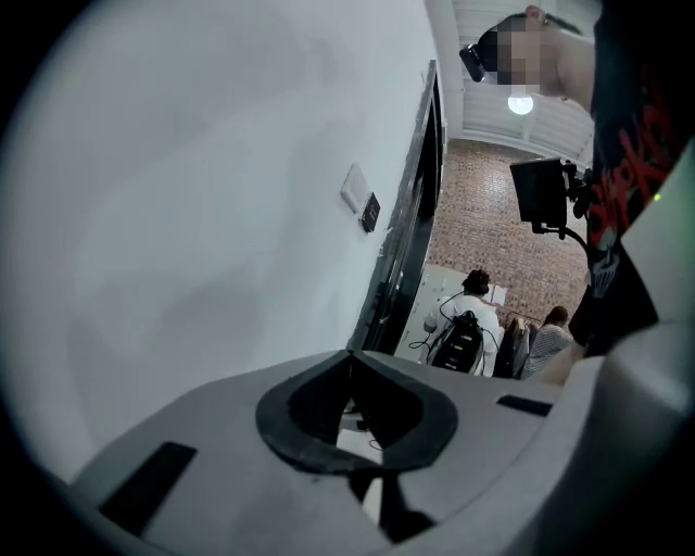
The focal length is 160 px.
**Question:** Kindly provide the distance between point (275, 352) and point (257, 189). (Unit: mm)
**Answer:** 267

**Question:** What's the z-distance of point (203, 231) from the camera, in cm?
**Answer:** 13.5

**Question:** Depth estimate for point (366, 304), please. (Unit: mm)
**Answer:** 586

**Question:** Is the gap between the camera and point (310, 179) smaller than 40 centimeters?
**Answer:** yes

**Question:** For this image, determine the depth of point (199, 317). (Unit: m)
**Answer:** 0.148

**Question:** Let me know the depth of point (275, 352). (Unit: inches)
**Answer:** 10.7

